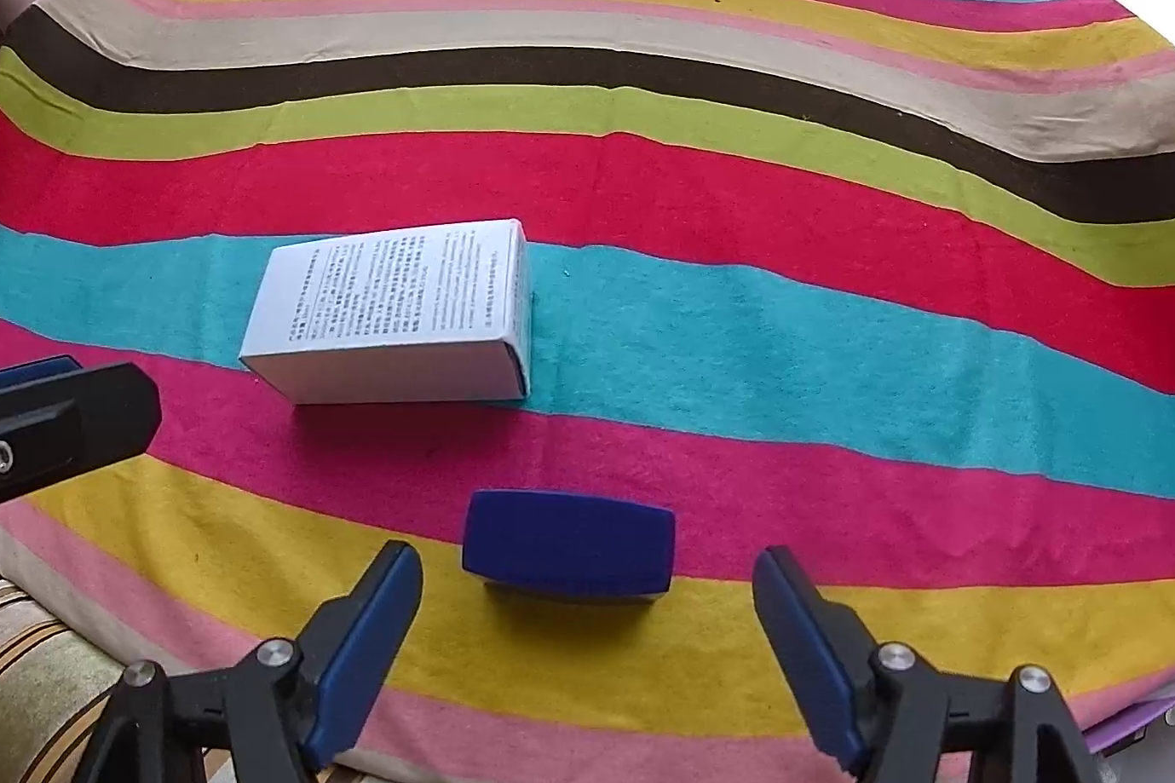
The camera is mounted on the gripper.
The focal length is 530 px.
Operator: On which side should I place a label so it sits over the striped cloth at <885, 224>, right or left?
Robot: right
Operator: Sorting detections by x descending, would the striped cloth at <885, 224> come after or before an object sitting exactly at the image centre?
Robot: before
